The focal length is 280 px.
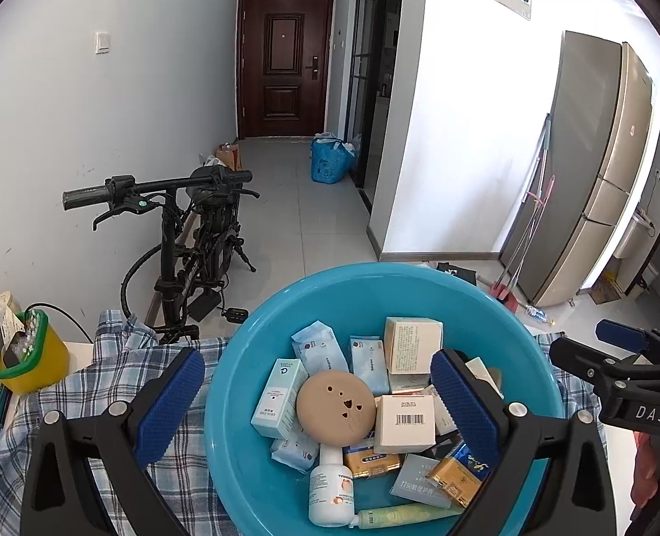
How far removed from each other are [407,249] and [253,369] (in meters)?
1.553

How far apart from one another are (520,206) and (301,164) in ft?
7.084

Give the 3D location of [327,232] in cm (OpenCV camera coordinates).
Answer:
(-1.9, -23.7, 186.5)

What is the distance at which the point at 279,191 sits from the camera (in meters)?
2.278

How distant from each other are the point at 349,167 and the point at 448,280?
2342mm

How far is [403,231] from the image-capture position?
1.578m

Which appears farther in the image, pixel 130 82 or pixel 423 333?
pixel 130 82

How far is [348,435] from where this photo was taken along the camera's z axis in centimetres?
22.8

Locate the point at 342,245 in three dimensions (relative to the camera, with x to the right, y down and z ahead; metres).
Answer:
(0.080, -0.141, 1.770)

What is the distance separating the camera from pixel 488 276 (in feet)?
5.461

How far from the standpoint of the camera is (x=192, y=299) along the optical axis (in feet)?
4.023

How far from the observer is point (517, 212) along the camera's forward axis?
1.551 metres

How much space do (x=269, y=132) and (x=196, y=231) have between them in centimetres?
308.2

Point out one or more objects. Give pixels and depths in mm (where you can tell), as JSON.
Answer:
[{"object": "white cube box", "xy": [413, 344], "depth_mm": 281}, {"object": "white bottle", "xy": [331, 484], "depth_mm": 184}, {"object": "disc", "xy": [335, 412], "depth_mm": 239}, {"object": "blue basin", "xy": [246, 416], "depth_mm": 210}, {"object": "black bicycle", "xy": [192, 245]}, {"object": "barcoded box", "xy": [405, 423], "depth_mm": 212}]

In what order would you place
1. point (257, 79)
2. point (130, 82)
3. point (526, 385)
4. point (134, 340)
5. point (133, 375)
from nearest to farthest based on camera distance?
point (526, 385), point (133, 375), point (134, 340), point (130, 82), point (257, 79)

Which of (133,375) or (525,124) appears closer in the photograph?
(133,375)

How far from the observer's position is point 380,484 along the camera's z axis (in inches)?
8.47

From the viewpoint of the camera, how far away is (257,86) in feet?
9.942
